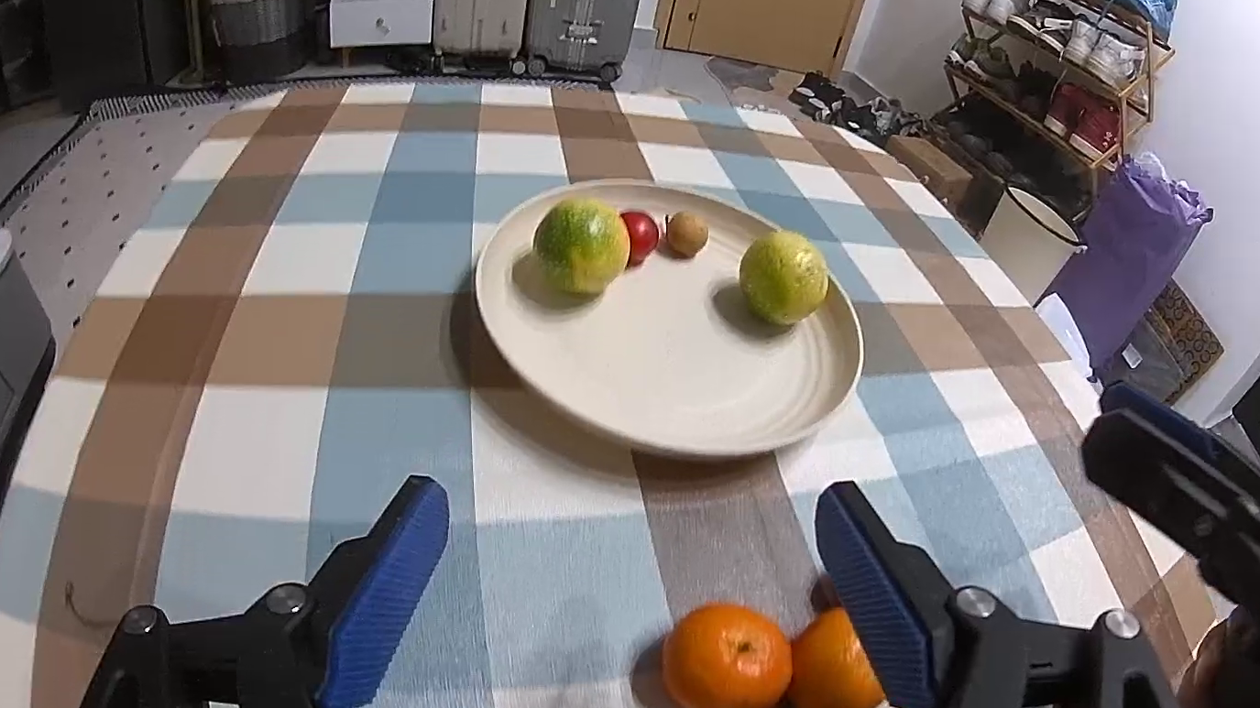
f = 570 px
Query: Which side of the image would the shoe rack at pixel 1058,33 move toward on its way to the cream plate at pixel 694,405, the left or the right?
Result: left
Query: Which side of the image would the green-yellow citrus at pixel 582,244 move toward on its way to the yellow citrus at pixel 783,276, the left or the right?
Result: right
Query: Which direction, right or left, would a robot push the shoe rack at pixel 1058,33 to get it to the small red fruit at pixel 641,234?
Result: left
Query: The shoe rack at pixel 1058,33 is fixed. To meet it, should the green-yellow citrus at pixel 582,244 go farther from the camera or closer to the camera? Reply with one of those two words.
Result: farther
